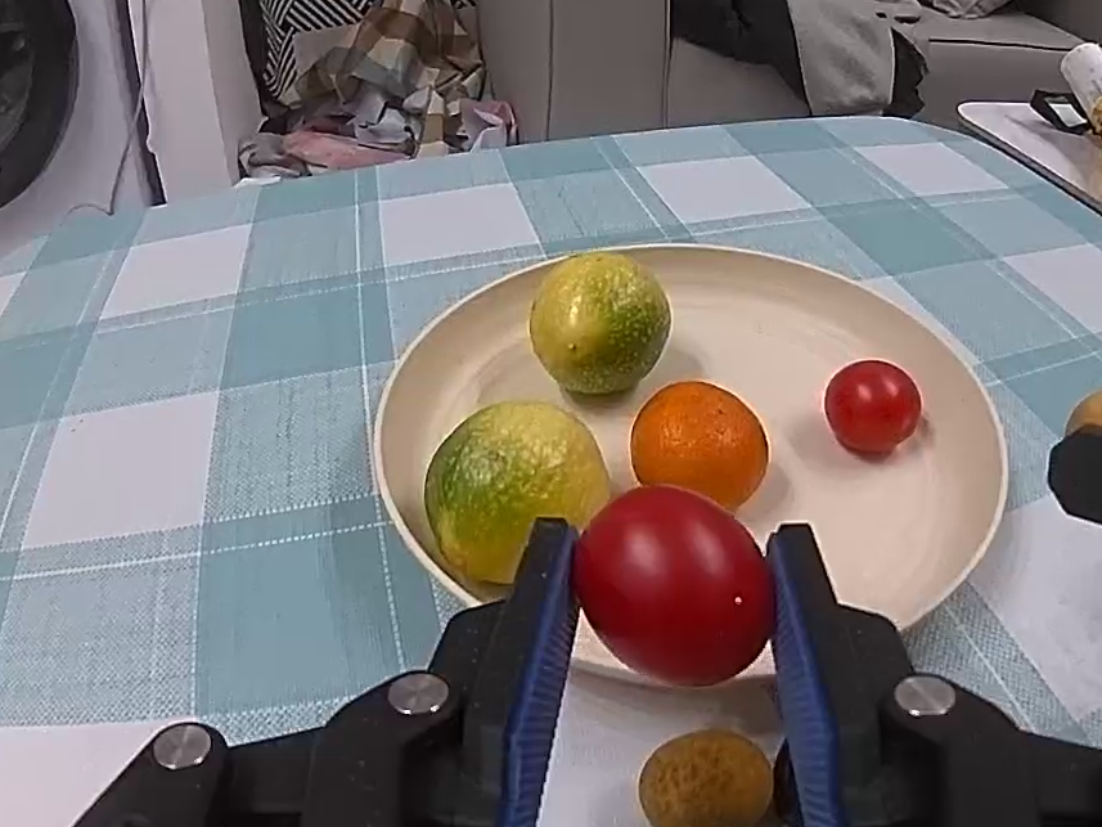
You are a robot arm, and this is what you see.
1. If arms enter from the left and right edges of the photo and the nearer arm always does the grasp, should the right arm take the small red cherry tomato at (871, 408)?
yes
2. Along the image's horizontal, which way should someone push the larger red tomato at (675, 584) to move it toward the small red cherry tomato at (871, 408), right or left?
right
